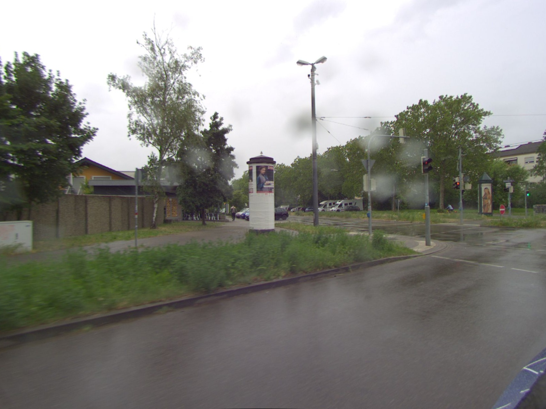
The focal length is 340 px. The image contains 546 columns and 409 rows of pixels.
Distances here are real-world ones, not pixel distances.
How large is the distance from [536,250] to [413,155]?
4392 cm

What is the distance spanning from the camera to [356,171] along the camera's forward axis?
237 ft

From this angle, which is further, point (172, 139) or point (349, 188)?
point (349, 188)

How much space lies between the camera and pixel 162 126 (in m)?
22.3

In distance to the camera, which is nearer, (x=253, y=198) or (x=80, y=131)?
(x=80, y=131)

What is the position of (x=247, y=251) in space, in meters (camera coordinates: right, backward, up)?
(-0.52, -6.72, -0.89)

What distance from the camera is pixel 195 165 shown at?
2845cm

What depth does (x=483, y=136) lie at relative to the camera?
4397 cm

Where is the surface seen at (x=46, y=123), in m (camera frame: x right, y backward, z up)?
(-8.81, -12.89, 3.03)

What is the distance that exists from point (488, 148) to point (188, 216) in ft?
137

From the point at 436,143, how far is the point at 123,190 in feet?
127

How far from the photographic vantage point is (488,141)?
148 feet

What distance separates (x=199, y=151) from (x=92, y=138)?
10.8 m

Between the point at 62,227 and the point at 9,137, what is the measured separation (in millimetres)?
7189

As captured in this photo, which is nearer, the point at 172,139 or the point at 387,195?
the point at 172,139

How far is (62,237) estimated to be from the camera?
18042mm

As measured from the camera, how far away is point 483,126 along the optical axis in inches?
1798

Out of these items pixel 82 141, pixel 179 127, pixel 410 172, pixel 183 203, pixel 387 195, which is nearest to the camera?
pixel 82 141

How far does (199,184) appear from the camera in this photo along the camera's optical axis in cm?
2484

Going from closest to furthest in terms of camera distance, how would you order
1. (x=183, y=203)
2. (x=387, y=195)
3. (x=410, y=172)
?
(x=183, y=203)
(x=410, y=172)
(x=387, y=195)

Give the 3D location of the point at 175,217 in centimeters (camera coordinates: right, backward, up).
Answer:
(-1024, -3524, -130)

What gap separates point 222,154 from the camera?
1040 inches

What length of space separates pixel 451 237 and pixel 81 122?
17473 mm
